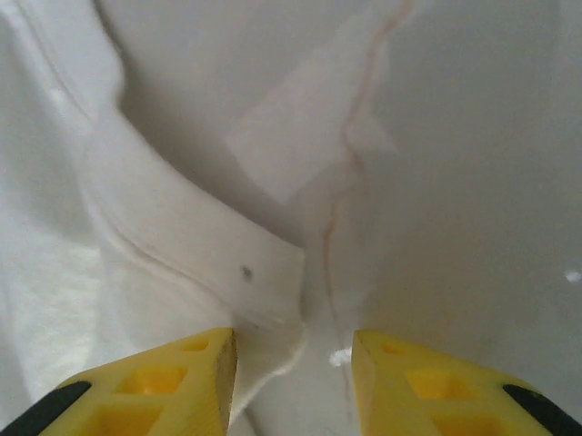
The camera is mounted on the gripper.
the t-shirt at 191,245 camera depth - 101 mm.
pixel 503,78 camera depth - 64 mm.
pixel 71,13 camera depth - 93 mm.
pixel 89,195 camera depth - 109 mm.
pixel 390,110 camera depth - 73 mm.
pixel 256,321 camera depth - 101 mm.
